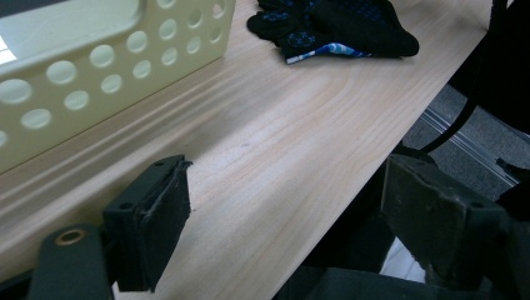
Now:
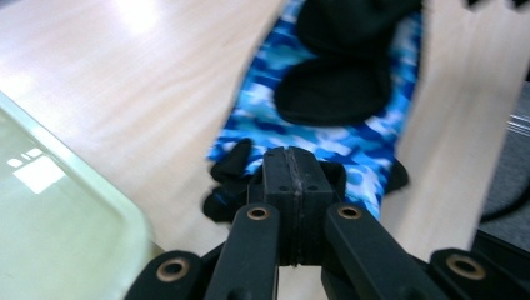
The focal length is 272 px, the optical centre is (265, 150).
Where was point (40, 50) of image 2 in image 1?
out of view
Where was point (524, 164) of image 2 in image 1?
[443, 165]
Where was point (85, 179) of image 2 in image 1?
out of view
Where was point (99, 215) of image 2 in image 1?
out of view
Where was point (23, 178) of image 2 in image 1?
out of view
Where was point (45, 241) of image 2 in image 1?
out of view
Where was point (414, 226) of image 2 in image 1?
[401, 78]
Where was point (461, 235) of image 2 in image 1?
[431, 92]
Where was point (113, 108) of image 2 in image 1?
out of view
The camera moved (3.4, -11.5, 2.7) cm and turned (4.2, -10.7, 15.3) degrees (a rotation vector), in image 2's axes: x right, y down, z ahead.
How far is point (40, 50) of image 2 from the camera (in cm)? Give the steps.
Same point in image 1: out of view, so can't triangulate
Depth by eye: about 30.3 cm
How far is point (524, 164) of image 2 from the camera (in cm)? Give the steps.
Same point in image 1: (443, 165)
Lens distortion: small
Without the rotation = (443, 165) rotated by (-4.2, 10.7, -15.3) degrees = (526, 126)
Shift in y = 126 - 164 = -38 px
Pixels from centre = 126 - 150 = -24 px
Depth = (focal length * move down - pixels from centre * move ahead) / shift = (272 * (-11.5) - (-24) * 2.7) / (-38) = (-3128 - (-64.8)) / (-38) = -3063.2 / (-38) = 80.6 cm
